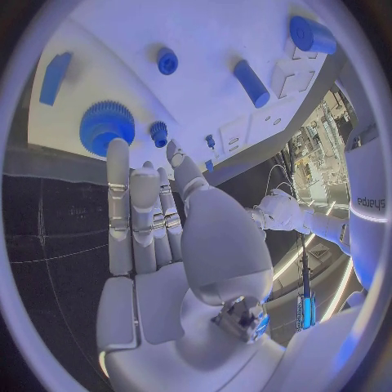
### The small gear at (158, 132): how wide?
Around 1.9 cm across.

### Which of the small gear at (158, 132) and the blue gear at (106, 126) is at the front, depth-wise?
Looks like the blue gear.

